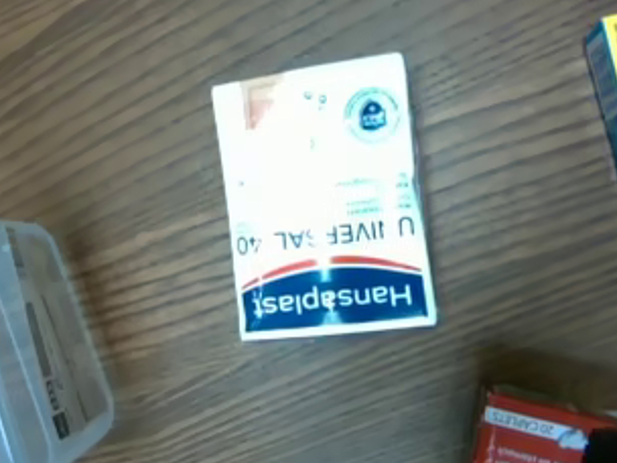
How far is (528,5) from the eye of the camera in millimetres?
287

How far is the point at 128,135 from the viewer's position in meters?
0.316

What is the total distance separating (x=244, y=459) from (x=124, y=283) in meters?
0.101

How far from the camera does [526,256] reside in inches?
11.33

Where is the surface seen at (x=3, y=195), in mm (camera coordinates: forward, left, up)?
(326, 157, 18)

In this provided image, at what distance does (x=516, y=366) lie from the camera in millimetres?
289

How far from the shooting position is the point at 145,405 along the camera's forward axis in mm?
315

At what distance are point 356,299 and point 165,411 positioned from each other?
0.118 metres

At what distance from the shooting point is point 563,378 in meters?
0.286

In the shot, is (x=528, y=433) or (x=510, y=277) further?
(x=510, y=277)

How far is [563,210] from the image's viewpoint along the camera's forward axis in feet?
0.937

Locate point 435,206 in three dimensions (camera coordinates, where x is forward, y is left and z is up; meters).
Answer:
(0.294, -0.055, 0.011)

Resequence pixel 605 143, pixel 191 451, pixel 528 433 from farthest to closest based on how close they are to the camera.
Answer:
pixel 191 451
pixel 605 143
pixel 528 433

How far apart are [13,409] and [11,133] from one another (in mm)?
159

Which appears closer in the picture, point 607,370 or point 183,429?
point 607,370

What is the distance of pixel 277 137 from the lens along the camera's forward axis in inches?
10.49

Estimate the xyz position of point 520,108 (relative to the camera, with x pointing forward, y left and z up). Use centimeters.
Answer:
(28.8, -9.0, 5.3)

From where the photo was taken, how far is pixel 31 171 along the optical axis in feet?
1.063

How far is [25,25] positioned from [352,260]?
209 millimetres

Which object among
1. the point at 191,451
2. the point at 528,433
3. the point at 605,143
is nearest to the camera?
the point at 528,433

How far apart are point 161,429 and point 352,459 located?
3.61 inches

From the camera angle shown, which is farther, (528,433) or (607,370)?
(607,370)

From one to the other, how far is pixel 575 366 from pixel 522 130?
0.333ft
